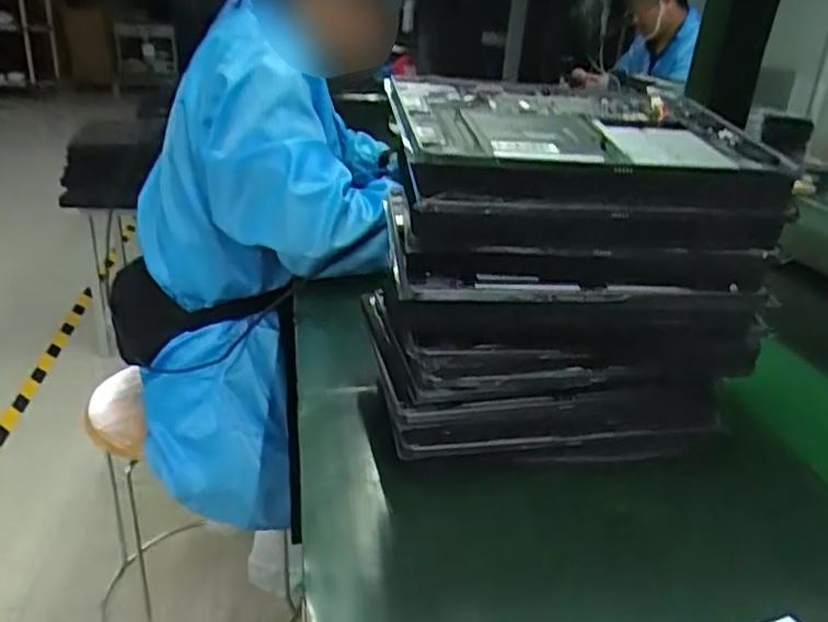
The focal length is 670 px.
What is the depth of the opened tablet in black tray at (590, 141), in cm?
49.3
